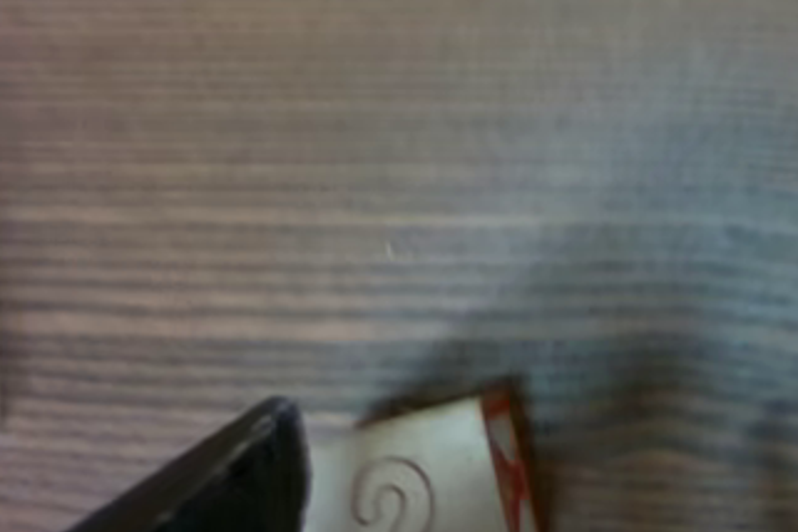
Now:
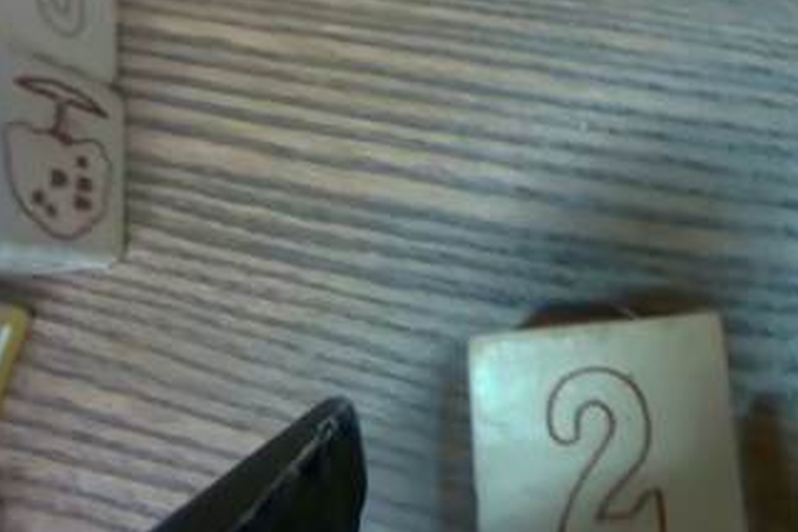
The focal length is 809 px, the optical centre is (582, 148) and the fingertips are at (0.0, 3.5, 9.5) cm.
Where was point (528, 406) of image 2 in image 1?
[340, 497]
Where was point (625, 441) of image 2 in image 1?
[414, 513]
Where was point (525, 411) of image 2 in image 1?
[338, 502]
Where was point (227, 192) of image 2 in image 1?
[91, 353]
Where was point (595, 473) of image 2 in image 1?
out of view
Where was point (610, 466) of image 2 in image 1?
out of view
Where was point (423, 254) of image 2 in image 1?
[267, 379]
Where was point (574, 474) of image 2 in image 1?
out of view
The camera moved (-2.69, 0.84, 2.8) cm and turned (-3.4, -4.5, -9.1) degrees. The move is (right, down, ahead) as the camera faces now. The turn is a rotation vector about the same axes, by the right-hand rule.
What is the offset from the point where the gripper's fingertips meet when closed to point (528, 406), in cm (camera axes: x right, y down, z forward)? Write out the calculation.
Same point in image 1: (340, 497)
Lens distortion: small
With the camera's turn undone = (340, 497) rotated by (3.4, 4.5, 9.1) degrees = (366, 399)
Parallax in x = 366 - 528 = -162 px
Pixels from centre = 366 - 582 = -216 px
Depth = (focal length · move right - pixels from centre · move ahead) / parallax = (809 · (-2.69) - (-216) · 2.8) / (-162) = (-2176.21 - (-604.8)) / (-162) = -1571.41 / (-162) = 9.7 cm
Right of the camera = (x - centre x) · depth / focal length = (528 - 582) · 9.7 / 809 = -0.6 cm
Down from the camera = (y - centre y) · depth / focal length = (406 - 148) · 9.7 / 809 = 3.1 cm
Offset = (right, down, depth) - fingertips = (-0.6, 3.1, 9.7) - (0.0, 3.5, 9.5) = (-0.6, -0.4, 0.2) cm
Between the fingers? yes
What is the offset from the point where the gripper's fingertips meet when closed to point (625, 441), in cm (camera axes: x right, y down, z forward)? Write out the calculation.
Same point in image 1: (414, 513)
Lens distortion: small
With the camera's turn undone = (414, 513) rotated by (3.4, 4.5, 9.1) degrees = (433, 427)
Parallax in x = 433 - 625 = -192 px
Pixels from centre = 433 - 582 = -149 px
Depth = (focal length · move right - pixels from centre · move ahead) / parallax = (809 · (-2.69) - (-149) · 2.8) / (-192) = (-2176.21 - (-417.2)) / (-192) = -1759.01 / (-192) = 9.2 cm
Right of the camera = (x - centre x) · depth / focal length = (625 - 582) · 9.2 / 809 = 0.5 cm
Down from the camera = (y - centre y) · depth / focal length = (441 - 148) · 9.2 / 809 = 3.3 cm
Offset = (right, down, depth) - fingertips = (0.5, 3.3, 9.2) - (0.0, 3.5, 9.5) = (0.5, -0.2, -0.3) cm
Between the fingers? yes
